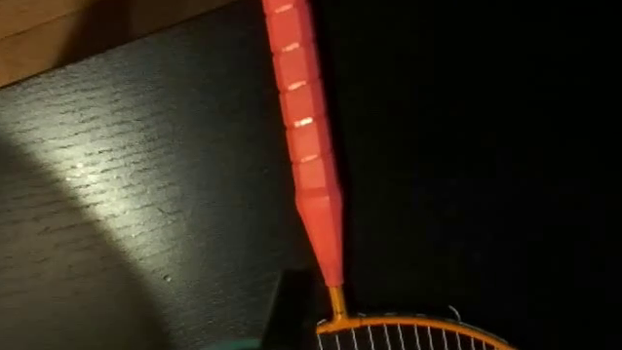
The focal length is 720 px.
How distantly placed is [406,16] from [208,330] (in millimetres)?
223

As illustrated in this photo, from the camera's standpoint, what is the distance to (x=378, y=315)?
1.431 feet

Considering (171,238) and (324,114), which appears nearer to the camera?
(324,114)

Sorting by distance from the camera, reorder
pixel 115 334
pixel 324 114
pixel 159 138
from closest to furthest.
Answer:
pixel 324 114
pixel 159 138
pixel 115 334

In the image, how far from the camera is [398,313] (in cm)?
43.8

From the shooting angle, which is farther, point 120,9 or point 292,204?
point 120,9

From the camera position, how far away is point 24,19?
4.067 feet

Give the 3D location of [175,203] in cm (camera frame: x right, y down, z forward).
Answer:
(-7.8, 1.7, 42.6)

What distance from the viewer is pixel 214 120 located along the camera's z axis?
414mm

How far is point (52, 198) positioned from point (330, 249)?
164 millimetres

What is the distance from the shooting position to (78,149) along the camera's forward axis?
42.1 centimetres

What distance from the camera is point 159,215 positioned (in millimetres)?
428

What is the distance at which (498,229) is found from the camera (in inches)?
16.74

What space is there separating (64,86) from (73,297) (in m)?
0.126

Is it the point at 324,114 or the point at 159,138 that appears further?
the point at 159,138

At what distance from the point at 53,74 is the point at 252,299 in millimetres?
172

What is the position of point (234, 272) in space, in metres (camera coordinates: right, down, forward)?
(-0.045, 0.059, 0.435)

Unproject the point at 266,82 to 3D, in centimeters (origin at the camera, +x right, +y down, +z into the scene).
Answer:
(-2.4, -5.2, 40.8)

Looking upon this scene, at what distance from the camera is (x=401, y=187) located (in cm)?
42.0

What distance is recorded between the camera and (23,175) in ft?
1.395

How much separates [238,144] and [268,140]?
17 mm

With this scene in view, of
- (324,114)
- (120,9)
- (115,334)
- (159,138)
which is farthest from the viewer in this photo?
(120,9)

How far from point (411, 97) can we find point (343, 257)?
0.100 m
